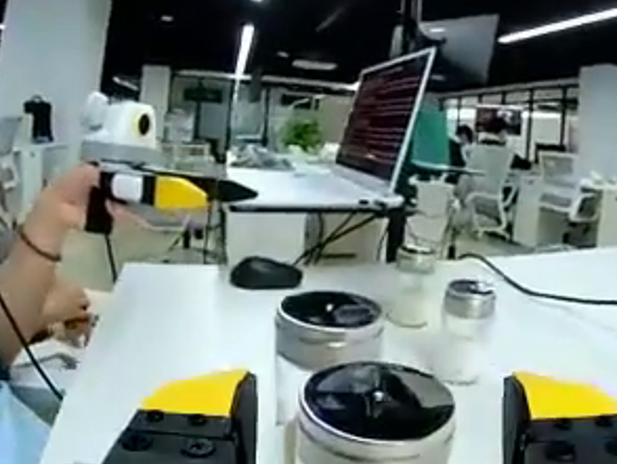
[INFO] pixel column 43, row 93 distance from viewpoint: 359.9 cm
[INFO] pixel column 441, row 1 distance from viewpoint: 408.6 cm
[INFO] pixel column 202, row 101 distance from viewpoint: 513.6 cm
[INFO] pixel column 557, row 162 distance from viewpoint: 357.2 cm
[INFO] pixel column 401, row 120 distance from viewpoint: 67.5 cm
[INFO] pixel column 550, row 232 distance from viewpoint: 358.7 cm
